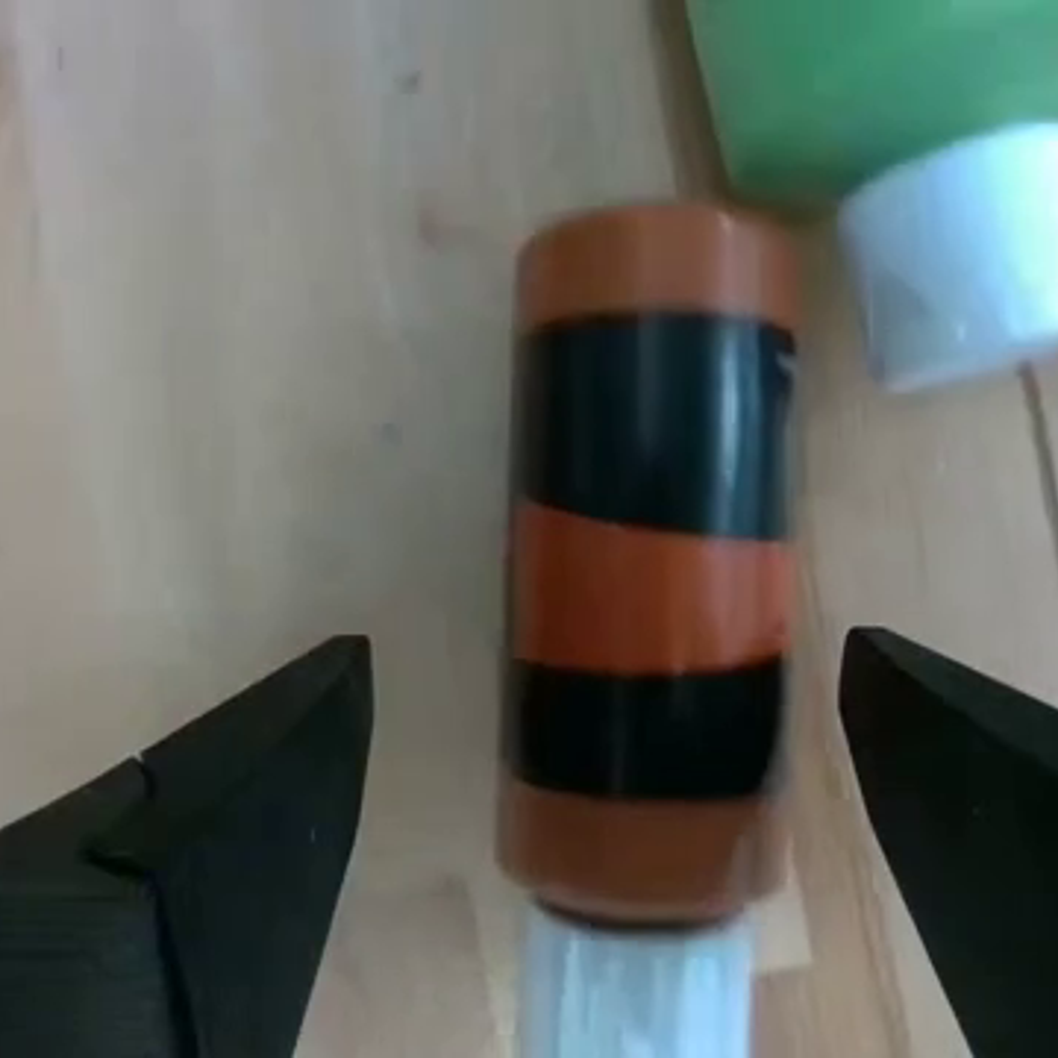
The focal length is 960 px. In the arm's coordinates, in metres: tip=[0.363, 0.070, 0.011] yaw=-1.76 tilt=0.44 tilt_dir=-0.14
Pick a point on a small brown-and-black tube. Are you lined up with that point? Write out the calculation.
Small brown-and-black tube: at (656, 283)
Where the gripper would land: (631, 686)
Gap right in the picture ≈ 0.002 m
Gap up in the picture ≈ 0.043 m
Picture right, in the arm's axes = (cos(yaw), sin(yaw)) = (cos(-1.76), sin(-1.76)) = (-0.188, -0.982)
Picture up, in the arm's axes = (-sin(yaw), cos(yaw)) = (0.982, -0.188)
Move = gap right * picture right + gap up * picture up = 0.002 * (-0.188, -0.982) + 0.043 * (0.982, -0.188) = (0.042, -0.010) m
New position = tip + move = (0.363, 0.070) + (0.042, -0.010) = (0.405, 0.060) m
Length of the move = sqrt(0.042^2 + (-0.010)^2) = 0.043 m
Lined up (within 0.02 m)? 0.043 >= 0.02, so no
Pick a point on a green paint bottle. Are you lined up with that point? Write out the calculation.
Green paint bottle: at (900, 104)
Where the gripper would land: (631, 686)
Gap right in the picture ≈ 0.026 m
Gap up in the picture ≈ 0.060 m
Picture right, in the arm's axes = (cos(yaw), sin(yaw)) = (cos(-1.76), sin(-1.76)) = (-0.188, -0.982)
Picture up, in the arm's axes = (-sin(yaw), cos(yaw)) = (0.982, -0.188)
Move = gap right * picture right + gap up * picture up = 0.026 * (-0.188, -0.982) + 0.060 * (0.982, -0.188) = (0.054, -0.037) m
New position = tip + move = (0.363, 0.070) + (0.054, -0.037) = (0.417, 0.033) m
Length of the move = sqrt(0.054^2 + (-0.037)^2) = 0.065 m
Lined up (within 0.02 m)? 0.065 >= 0.02, so no
